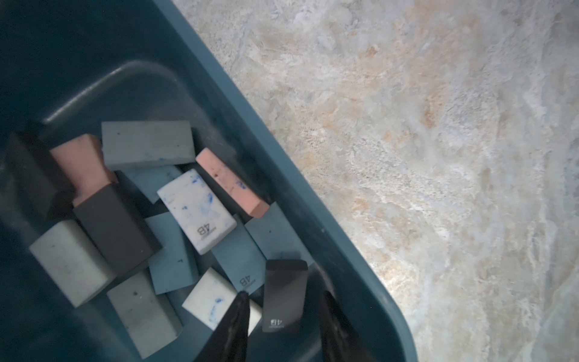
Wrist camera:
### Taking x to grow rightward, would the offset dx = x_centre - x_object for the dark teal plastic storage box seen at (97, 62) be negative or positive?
positive

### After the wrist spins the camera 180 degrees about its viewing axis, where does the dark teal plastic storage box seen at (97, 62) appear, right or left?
right

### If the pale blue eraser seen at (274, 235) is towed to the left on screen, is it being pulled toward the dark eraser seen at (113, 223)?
yes

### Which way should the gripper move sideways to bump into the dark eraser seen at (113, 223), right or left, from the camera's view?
left

